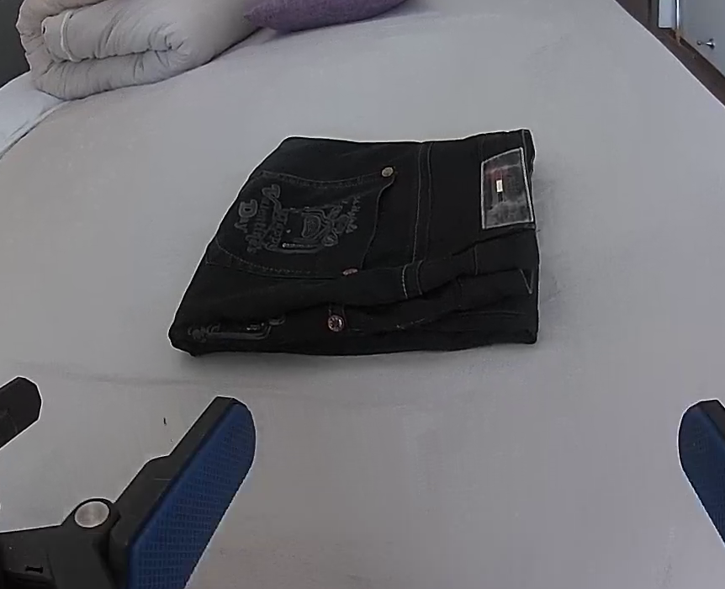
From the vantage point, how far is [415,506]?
0.801ft

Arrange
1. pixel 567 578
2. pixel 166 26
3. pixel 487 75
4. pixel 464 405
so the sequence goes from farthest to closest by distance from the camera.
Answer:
pixel 166 26
pixel 487 75
pixel 464 405
pixel 567 578

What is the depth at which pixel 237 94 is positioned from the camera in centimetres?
83.4

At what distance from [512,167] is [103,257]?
1.391 ft

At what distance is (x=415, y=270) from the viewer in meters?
0.316

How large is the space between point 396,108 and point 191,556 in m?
0.611

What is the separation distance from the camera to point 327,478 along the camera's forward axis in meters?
0.268

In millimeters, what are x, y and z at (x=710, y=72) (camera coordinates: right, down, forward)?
(1622, -1059, 1920)

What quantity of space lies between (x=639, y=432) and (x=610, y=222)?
0.185 metres

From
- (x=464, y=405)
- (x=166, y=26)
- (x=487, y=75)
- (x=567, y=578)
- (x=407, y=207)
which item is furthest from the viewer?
(x=166, y=26)

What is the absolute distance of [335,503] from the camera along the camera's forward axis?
10.07 inches

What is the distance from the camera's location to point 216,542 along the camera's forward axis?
25.2 centimetres

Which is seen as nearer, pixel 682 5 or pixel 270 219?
pixel 270 219

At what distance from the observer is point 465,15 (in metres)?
0.962

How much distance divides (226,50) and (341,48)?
407 millimetres

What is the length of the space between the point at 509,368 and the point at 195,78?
3.191ft

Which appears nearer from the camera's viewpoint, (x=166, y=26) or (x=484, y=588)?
(x=484, y=588)

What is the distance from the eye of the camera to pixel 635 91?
1.745ft

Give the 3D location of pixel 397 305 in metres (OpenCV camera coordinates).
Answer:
(0.021, 0.006, 0.314)

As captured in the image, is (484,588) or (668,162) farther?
(668,162)

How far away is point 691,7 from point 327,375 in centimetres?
290.9

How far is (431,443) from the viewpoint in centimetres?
27.0

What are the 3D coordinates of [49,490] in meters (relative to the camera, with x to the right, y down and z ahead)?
(-0.223, 0.136, 0.296)
